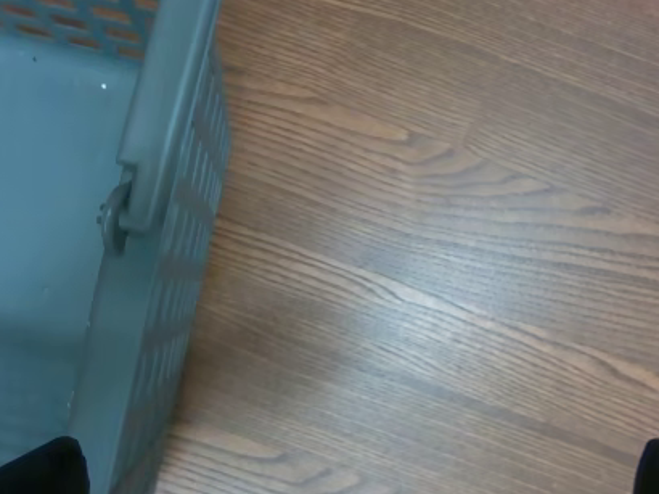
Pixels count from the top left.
**Which way is the basket at pixel 34,131, left or right of the gripper jaws?**
left

**From where this photo was taken, how far away is the basket at pixel 34,131 (centimeters)?**
40.5 cm

